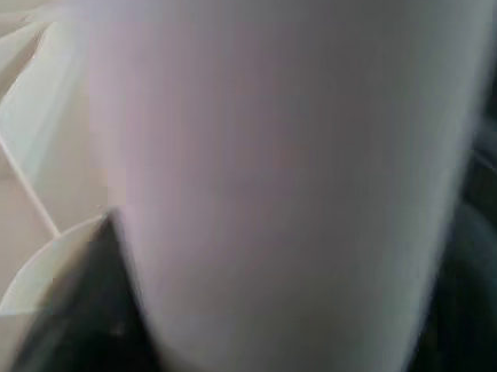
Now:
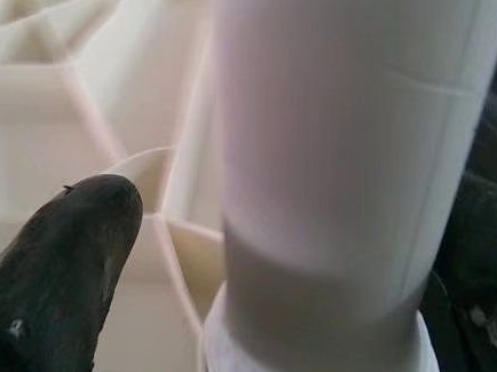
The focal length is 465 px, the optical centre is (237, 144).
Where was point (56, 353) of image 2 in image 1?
out of view
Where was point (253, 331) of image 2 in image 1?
out of view
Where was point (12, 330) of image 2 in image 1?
out of view
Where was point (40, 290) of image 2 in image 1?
out of view
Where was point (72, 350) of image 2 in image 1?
out of view
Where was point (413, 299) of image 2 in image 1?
on the gripper
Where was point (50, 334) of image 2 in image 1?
out of view
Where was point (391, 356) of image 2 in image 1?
out of view
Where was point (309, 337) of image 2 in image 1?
out of view
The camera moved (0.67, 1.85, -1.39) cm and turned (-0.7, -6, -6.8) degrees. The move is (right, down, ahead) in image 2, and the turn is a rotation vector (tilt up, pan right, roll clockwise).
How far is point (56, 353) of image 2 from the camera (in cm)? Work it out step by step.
Same point in image 1: out of view, so can't triangulate
Depth by eye: about 6.1 cm
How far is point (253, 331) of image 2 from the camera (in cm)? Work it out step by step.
Same point in image 1: out of view, so can't triangulate
Depth by eye: about 7.2 cm
